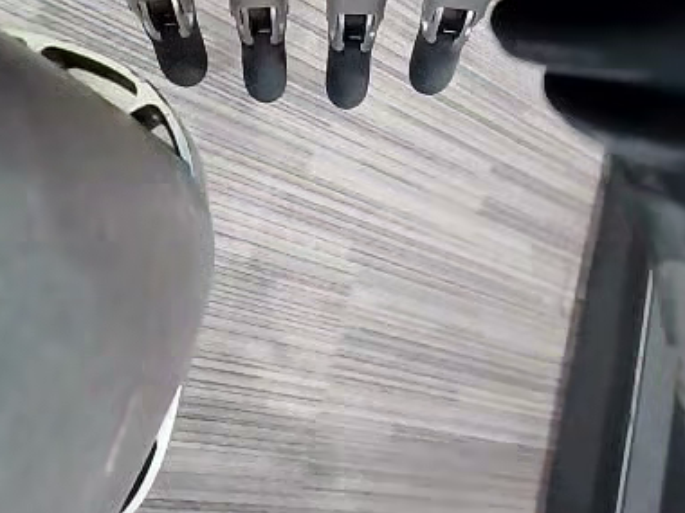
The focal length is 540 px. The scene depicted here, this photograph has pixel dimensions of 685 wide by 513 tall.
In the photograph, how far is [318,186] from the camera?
2.328 ft

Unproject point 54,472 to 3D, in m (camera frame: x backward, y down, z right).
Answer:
(-0.131, 0.051, -0.068)

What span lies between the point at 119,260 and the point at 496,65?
821mm

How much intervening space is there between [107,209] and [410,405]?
0.70 meters

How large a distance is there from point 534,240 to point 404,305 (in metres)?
0.27

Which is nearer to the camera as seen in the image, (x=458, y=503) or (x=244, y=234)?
(x=244, y=234)

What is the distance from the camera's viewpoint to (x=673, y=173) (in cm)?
7.1

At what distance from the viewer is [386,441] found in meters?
0.77

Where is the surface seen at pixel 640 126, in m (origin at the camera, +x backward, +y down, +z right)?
(-0.070, -0.017, 0.038)

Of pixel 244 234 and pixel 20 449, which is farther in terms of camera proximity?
pixel 244 234

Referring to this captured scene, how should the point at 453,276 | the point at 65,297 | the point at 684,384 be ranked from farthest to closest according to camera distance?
the point at 453,276 → the point at 65,297 → the point at 684,384

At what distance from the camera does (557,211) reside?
0.92 metres

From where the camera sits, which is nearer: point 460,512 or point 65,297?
point 65,297

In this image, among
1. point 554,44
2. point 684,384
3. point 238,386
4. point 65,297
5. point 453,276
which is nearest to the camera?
point 554,44

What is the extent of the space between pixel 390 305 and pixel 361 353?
79mm

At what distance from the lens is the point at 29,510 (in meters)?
0.13

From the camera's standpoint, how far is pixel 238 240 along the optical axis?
0.66 m

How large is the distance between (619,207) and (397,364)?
0.53 metres

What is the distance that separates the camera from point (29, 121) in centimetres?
11.9

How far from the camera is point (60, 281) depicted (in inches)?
4.92

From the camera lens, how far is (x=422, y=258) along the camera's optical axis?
79.3 cm

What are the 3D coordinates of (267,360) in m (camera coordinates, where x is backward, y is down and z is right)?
(-0.680, 0.128, -0.092)

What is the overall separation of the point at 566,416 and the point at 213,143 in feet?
2.38
